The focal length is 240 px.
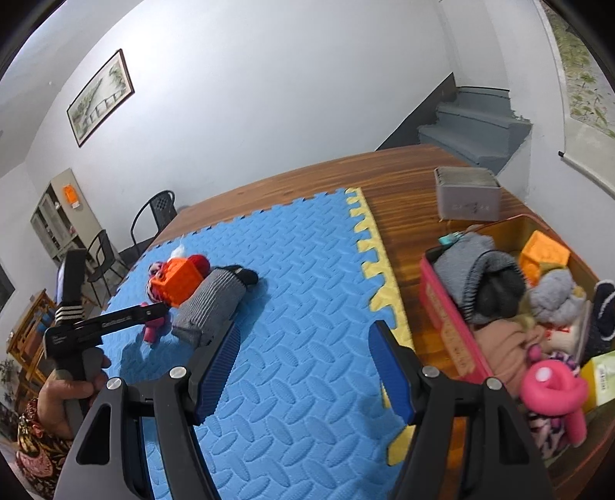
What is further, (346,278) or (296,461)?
(346,278)

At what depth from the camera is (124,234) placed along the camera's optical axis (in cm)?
235.9

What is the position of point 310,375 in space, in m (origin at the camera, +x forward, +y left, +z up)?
(0.178, -0.003, -0.104)

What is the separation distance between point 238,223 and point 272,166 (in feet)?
5.219

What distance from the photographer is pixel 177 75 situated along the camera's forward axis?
1.400 metres

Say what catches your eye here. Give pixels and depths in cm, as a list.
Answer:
- red box (447, 308): 15.9 cm

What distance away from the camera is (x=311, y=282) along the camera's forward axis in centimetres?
27.2

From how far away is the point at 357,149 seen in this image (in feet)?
5.947

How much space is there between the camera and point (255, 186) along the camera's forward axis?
749 mm

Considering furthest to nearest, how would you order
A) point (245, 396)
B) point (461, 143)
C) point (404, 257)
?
point (461, 143) → point (404, 257) → point (245, 396)

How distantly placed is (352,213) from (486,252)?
25.3cm

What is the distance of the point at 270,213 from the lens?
46.9 centimetres

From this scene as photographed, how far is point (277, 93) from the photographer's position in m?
1.562

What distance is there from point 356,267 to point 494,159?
1275 mm

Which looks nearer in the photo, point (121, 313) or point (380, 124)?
point (121, 313)

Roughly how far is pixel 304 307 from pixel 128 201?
2.810 meters

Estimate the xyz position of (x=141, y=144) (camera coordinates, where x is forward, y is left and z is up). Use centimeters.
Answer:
(174.1, 160.1, 105.9)

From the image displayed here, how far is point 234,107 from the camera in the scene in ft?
5.308
